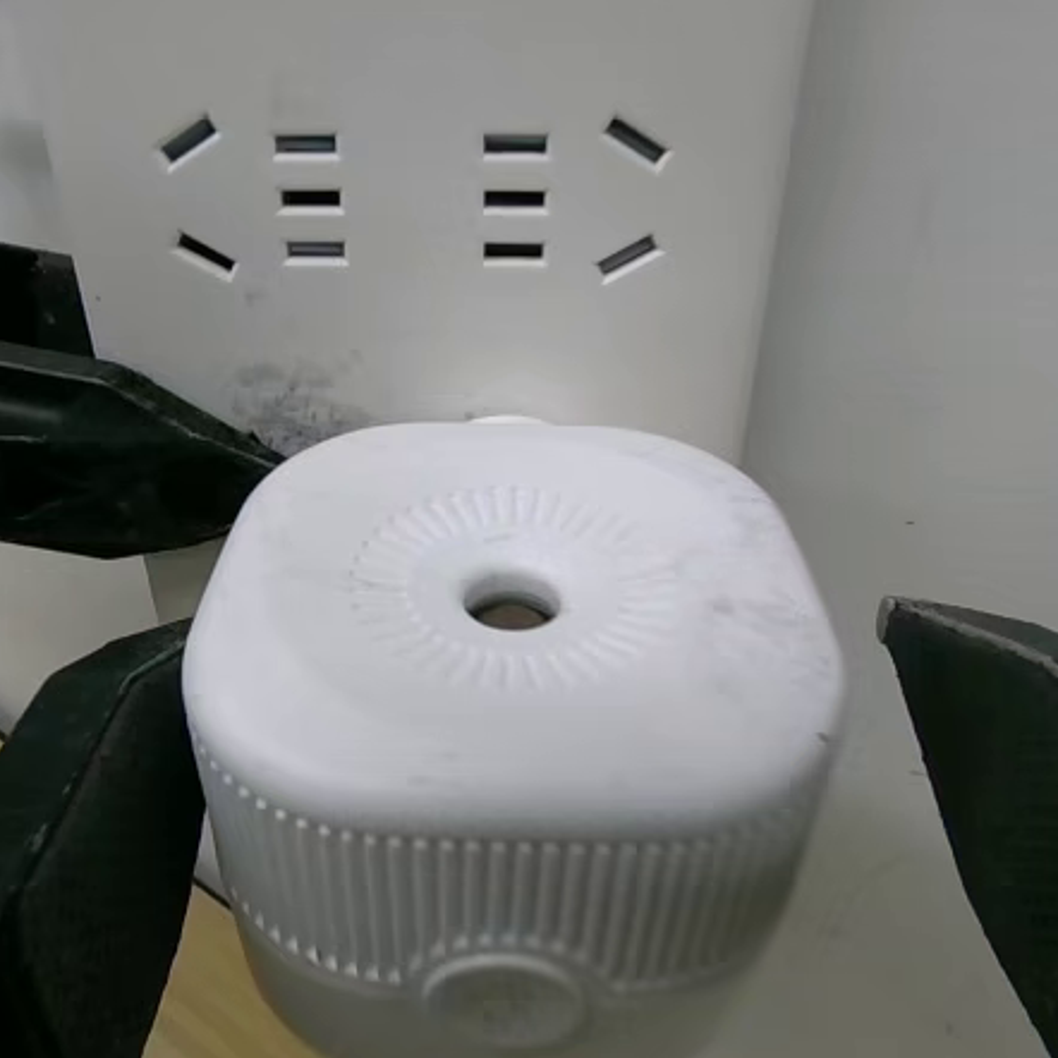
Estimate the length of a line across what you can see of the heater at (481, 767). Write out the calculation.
Actual size ≈ 4.8 cm
Edges: (197, 767), (831, 767)
Size in pixels = 831 - 197 = 634 px
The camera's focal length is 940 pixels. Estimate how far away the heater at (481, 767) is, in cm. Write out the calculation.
Depth = focal length × actual size / size in pixels = 940 × 4.8 / 634 = 7.1 cm
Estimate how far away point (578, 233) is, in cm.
11.0
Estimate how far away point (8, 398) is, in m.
0.116
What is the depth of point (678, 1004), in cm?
7.6
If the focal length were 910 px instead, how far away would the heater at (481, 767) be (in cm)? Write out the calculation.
Depth = focal length × actual size / size in pixels = 910 × 4.8 / 634 = 6.9 cm
